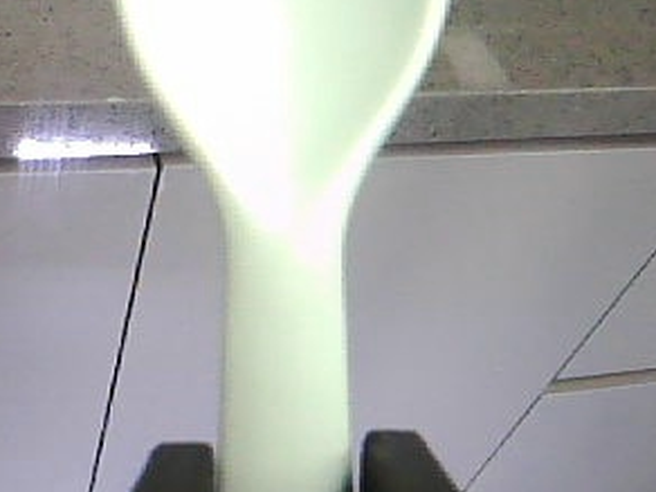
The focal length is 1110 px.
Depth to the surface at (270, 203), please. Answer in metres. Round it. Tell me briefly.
Depth: 0.12 m.
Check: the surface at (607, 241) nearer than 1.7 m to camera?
yes
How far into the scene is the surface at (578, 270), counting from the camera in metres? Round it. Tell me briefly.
Estimated at 0.84 m.
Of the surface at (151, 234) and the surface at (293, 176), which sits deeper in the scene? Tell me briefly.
The more distant is the surface at (151, 234).
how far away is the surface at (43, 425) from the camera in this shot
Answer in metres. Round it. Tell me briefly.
0.82 m from the camera.
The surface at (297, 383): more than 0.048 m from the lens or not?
yes
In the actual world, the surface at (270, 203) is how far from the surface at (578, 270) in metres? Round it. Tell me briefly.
It's about 0.75 m.
